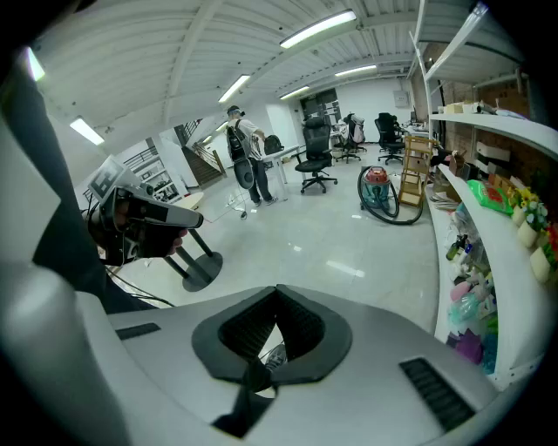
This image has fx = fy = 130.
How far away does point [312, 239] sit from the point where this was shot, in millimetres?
1349
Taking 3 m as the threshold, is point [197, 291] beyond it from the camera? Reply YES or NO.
NO
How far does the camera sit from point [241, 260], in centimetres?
141.4
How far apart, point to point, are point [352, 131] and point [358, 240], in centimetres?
295.1
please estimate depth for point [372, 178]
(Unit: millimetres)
1223
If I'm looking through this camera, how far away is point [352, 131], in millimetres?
2579
